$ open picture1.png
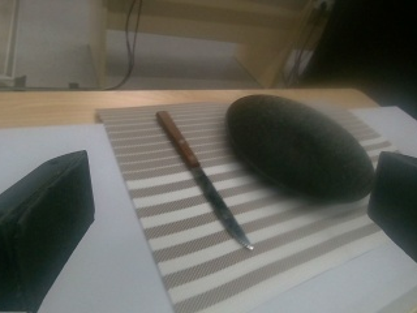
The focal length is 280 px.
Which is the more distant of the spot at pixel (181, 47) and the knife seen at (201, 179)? spot at pixel (181, 47)
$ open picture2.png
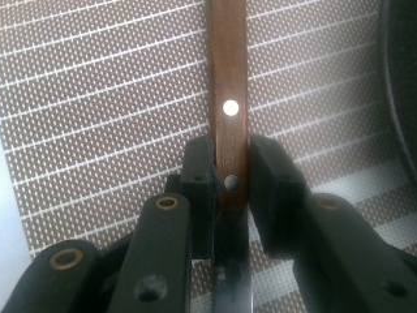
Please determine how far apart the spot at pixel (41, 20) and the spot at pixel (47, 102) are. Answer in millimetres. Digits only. 37
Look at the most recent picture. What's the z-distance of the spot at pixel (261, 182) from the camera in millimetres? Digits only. 84
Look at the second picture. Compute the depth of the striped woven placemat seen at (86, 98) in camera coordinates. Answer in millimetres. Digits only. 113
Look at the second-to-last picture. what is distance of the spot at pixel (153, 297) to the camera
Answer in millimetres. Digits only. 213
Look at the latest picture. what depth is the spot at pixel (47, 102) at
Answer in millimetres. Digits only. 112
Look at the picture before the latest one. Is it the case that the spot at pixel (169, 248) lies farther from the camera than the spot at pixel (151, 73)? No.
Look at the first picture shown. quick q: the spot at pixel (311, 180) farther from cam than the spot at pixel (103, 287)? Yes.
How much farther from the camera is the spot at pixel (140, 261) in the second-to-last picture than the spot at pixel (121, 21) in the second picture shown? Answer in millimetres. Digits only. 112
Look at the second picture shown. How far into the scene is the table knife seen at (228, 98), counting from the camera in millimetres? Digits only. 95
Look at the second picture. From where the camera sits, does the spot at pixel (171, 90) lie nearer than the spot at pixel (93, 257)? No.
